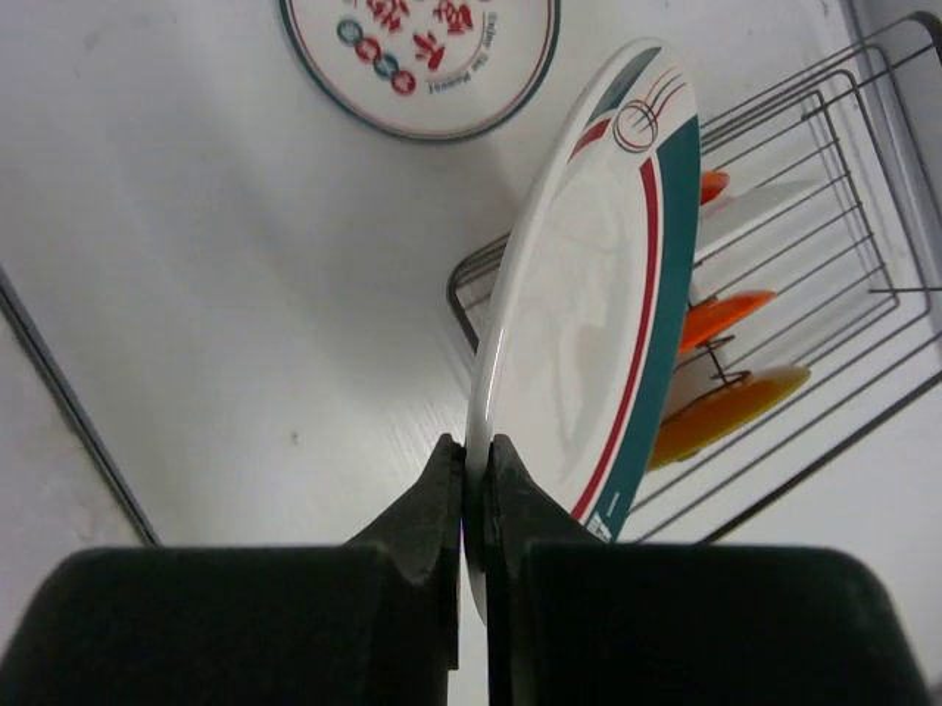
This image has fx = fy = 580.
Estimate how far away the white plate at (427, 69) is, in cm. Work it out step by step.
Real size: about 17.5 cm
Edge pixels: (308, 70), (545, 70)
Apparent size = 545 - 308 = 237 px
Depth = focal length * real size / apparent size = 580 * 17.5 / 237 = 42.8 cm
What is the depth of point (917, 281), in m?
0.55
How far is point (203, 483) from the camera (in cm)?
42.3
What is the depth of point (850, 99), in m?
0.52
